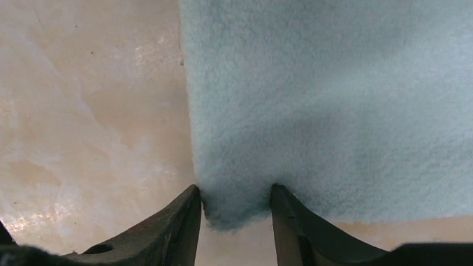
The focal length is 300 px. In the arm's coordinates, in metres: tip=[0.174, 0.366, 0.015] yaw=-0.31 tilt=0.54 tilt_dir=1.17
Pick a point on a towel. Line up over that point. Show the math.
Towel: pixel (365, 79)
Spot straight below the gripper: (237, 190)
Offset right in the image ≈ 0.052 m
Offset up in the image ≈ 0.055 m
Image right, in the arm's axes = (cos(yaw), sin(yaw)) = (cos(-0.31), sin(-0.31)) = (0.952, -0.305)
Image up, in the arm's axes = (-sin(yaw), cos(yaw)) = (0.305, 0.952)
Move = offset right × image right + offset up × image up = 0.052 × (0.952, -0.305) + 0.055 × (0.305, 0.952) = (0.066, 0.036) m
Target = tip + move = (0.174, 0.366) + (0.066, 0.036) = (0.240, 0.402) m
Length of the move = √(0.066² + 0.036²) = 0.075 m
Lined up already (within 0.02 m)? 0.075 ≥ 0.02, so no
